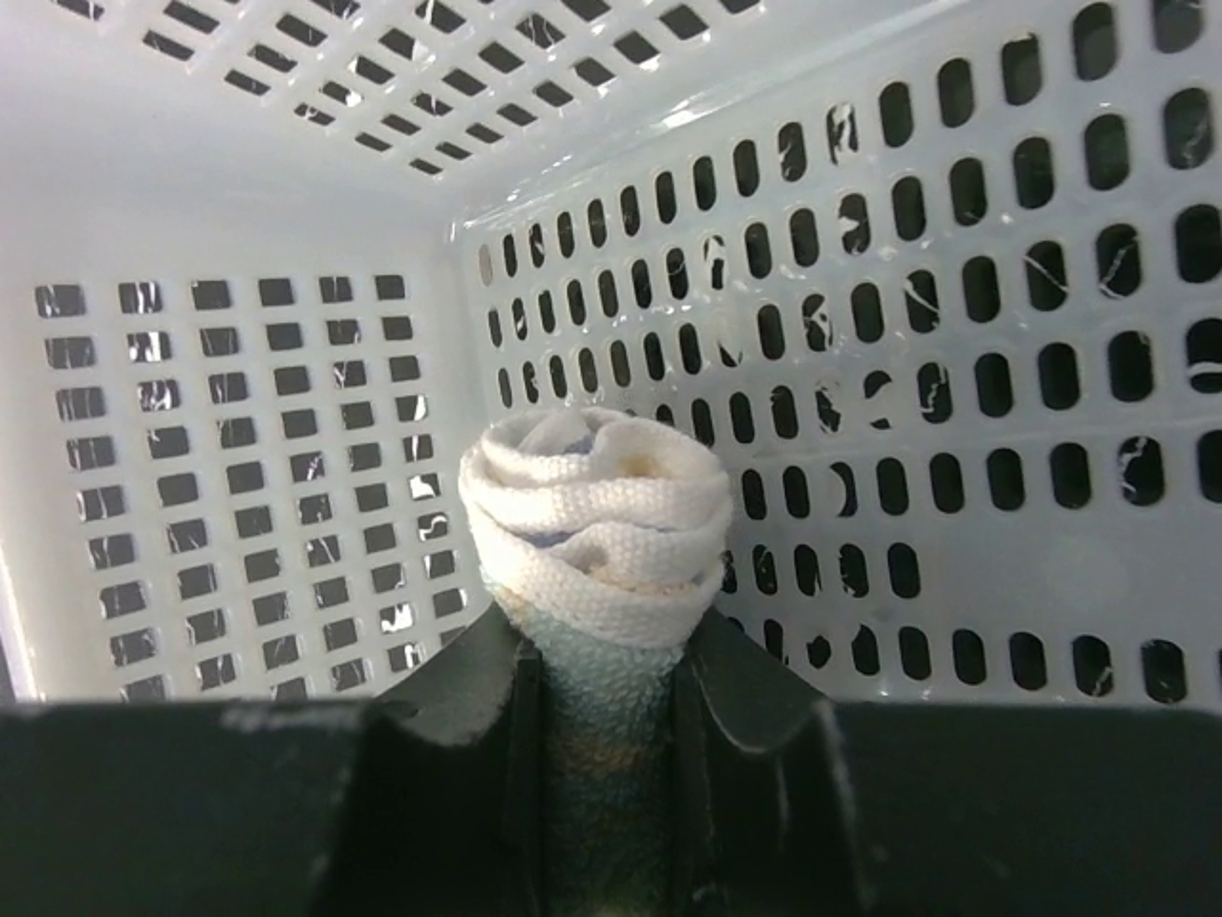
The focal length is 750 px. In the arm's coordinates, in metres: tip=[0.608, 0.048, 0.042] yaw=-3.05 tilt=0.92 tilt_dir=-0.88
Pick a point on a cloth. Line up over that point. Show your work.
Cloth: pixel (600, 511)
Going straight down, the gripper lands at: (668, 542)
Gap right in the image ≈ 0.027 m, ignoring height (the point only appears left of the landing spot because of the viewpoint)
Gap up in the image ≈ 0.021 m
Image right, in the arm's axes = (cos(yaw), sin(yaw)) = (cos(-3.05), sin(-3.05)) = (-0.996, -0.091)
Image up, in the arm's axes = (-sin(yaw), cos(yaw)) = (0.091, -0.996)
Move = gap right · image right + gap up · image up = 0.027 · (-0.996, -0.091) + 0.021 · (0.091, -0.996) = (-0.025, -0.023) m
Target = tip + move = (0.608, 0.048) + (-0.025, -0.023) = (0.583, 0.025) m
Length of the move = √((-0.025)² + (-0.023)²) = 0.034 m
Lined up before moving (within 0.02 m)? 0.034 ≥ 0.02, so no
